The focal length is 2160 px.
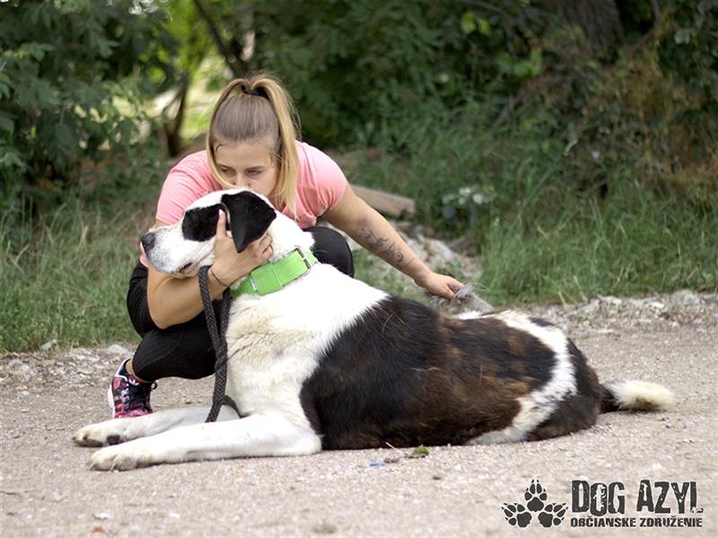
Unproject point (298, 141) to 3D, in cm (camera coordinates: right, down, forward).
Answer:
(-26, -56, 945)

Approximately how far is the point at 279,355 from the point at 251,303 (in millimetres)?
309

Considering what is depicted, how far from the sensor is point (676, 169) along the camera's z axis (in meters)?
15.9

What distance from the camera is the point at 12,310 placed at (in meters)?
11.9

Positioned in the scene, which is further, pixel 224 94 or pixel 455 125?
pixel 455 125

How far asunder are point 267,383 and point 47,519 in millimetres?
1475

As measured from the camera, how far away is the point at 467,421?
7.90 meters

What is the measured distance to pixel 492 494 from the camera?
21.9 feet

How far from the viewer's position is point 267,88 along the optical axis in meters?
8.88

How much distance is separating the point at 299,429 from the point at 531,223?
887 cm

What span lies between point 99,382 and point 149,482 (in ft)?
13.3

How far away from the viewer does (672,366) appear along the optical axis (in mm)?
11266

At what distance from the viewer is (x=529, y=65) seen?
17.9 meters

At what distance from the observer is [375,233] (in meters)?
9.70

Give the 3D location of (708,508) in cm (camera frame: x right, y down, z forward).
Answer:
(104, 72, 644)

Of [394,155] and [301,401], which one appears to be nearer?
[301,401]

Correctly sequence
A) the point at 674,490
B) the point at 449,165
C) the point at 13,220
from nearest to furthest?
the point at 674,490 < the point at 13,220 < the point at 449,165

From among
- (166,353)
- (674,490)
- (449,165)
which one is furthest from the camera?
(449,165)

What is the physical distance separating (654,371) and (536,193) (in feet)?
18.5

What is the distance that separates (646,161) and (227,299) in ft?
27.6

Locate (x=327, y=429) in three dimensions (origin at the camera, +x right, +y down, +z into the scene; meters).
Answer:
(-0.12, 0.59, 7.84)

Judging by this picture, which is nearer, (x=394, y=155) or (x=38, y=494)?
(x=38, y=494)

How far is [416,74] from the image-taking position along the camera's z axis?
1823cm
